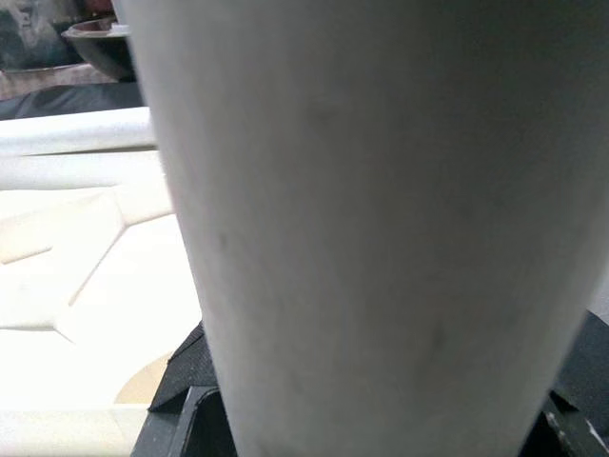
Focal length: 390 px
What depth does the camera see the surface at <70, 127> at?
Somewhere near 0.342m.
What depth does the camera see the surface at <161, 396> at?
Somewhere near 0.064m.
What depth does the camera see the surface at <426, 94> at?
Somewhere near 0.039m.
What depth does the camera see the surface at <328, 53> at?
Somewhere near 0.038m.
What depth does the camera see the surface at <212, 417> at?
Somewhere near 0.063m.
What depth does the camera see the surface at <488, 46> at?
Somewhere near 0.037m.
